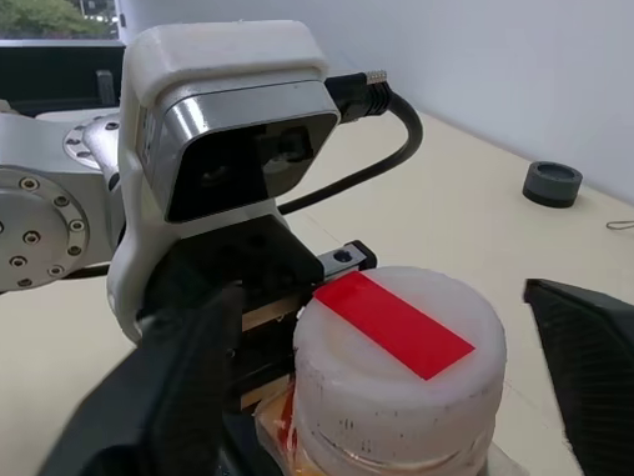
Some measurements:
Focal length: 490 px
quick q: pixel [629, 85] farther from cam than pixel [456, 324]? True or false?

True

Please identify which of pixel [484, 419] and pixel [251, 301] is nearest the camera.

pixel [484, 419]

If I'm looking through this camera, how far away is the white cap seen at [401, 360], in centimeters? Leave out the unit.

9.5

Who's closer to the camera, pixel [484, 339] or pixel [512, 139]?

pixel [484, 339]

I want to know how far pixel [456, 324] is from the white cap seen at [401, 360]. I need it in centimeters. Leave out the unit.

1.7

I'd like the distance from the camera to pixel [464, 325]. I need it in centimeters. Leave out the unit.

10.4

